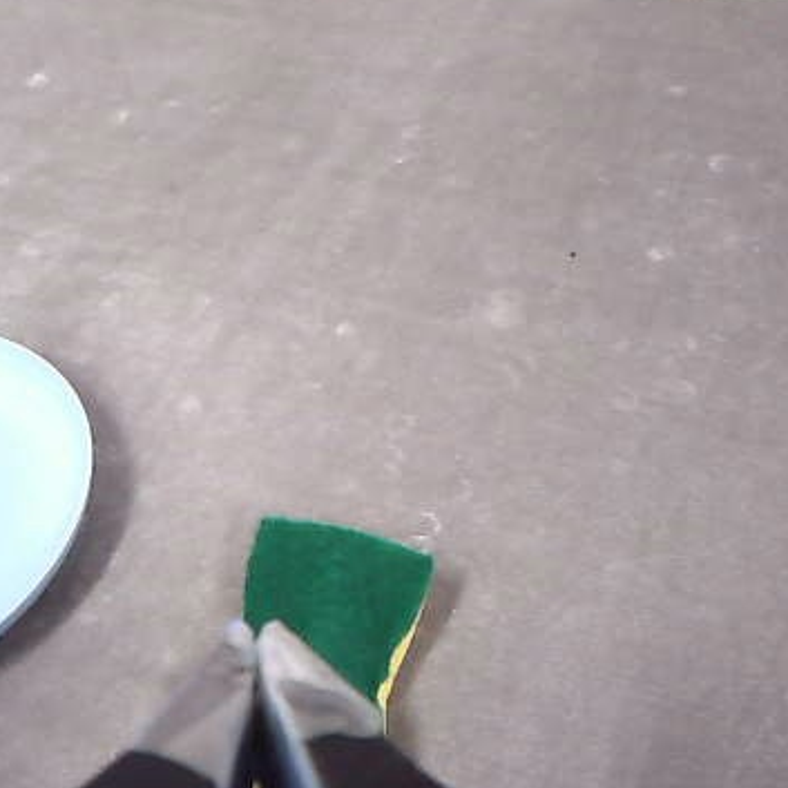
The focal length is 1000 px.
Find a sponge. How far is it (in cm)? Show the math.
Position in the image: (347, 588)
Endpoints: (248, 573), (411, 634)
Apparent size = √((411 − 248)² + (634 − 573)²) = 174 px
Actual size ≈ 6.2 cm
Distance = focal length × actual size / apparent size = 1000 × 6.2 / 174 = 35.6 cm
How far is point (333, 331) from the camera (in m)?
0.48
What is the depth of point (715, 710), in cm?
34.7
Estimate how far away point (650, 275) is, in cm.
48.5
